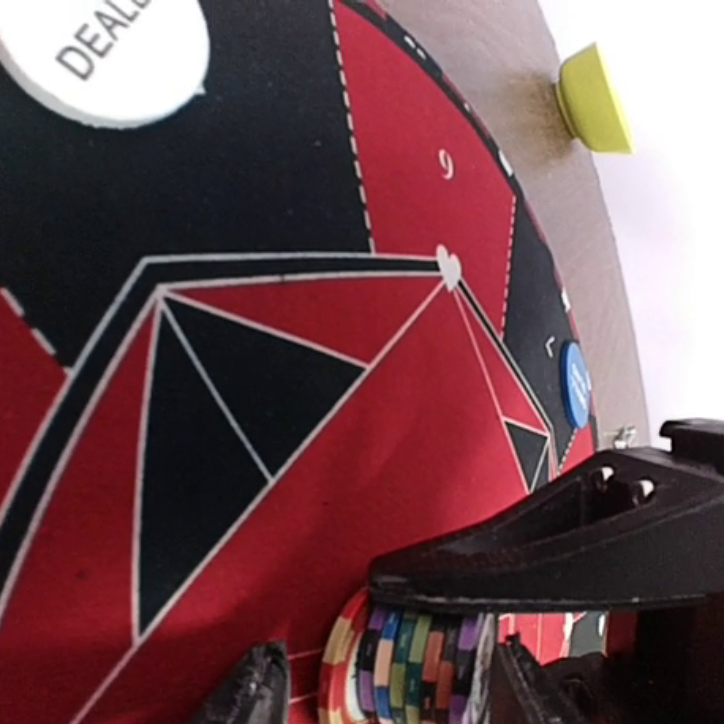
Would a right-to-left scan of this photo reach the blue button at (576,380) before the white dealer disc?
yes
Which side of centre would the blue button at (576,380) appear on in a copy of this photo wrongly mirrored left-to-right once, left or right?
left
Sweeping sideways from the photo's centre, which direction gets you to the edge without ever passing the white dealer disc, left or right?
right
